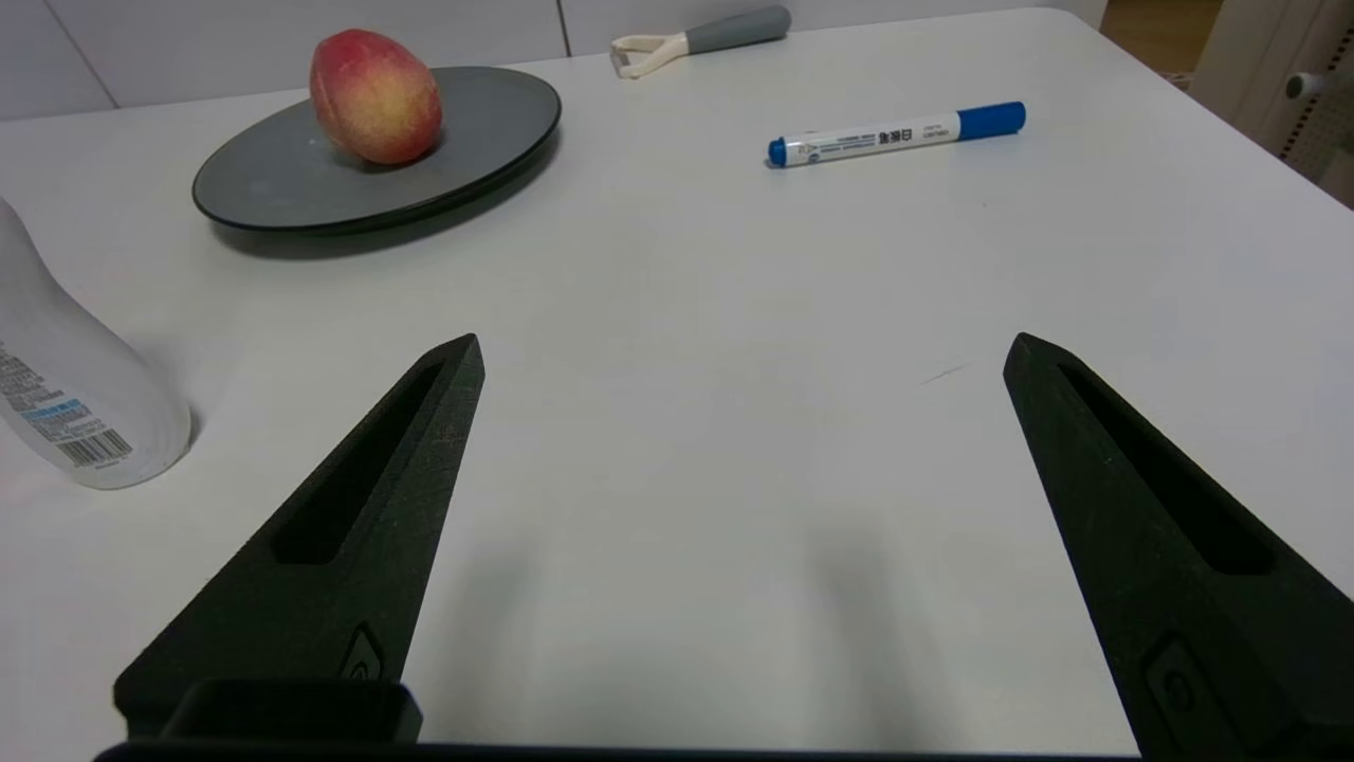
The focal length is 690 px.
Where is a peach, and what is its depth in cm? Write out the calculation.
Pixel: (374, 98)
Endpoints: (311, 97), (440, 97)
Size in pixels = 440 - 311 = 129 px
True size ≈ 7.5 cm
Depth = focal length × true size / size in pixels = 690 × 7.5 / 129 = 40.1 cm
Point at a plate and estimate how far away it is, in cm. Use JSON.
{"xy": [488, 116], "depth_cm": 48.7}
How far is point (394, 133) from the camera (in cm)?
42.4
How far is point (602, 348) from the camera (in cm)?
31.6
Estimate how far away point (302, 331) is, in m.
0.34
